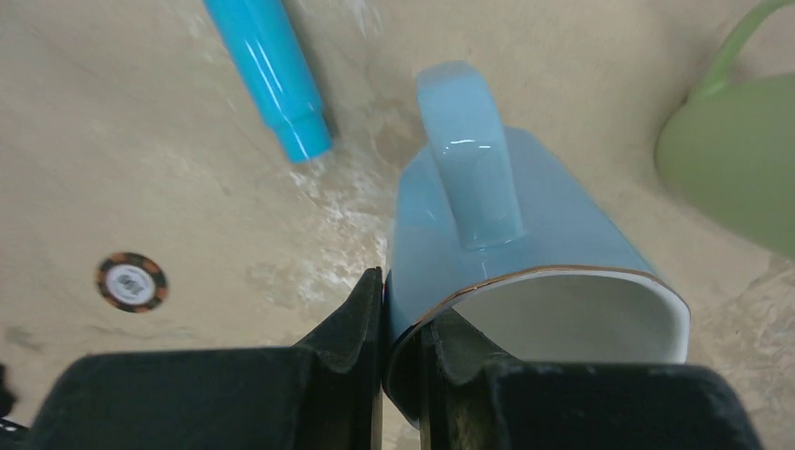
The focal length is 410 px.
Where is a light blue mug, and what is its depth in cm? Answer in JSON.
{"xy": [512, 252], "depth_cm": 10.2}
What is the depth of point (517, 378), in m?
0.035
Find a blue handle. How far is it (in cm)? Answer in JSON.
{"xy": [252, 22], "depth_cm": 17.5}
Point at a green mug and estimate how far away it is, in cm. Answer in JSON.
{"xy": [724, 157], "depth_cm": 18.4}
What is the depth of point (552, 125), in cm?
23.0
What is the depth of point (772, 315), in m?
0.290
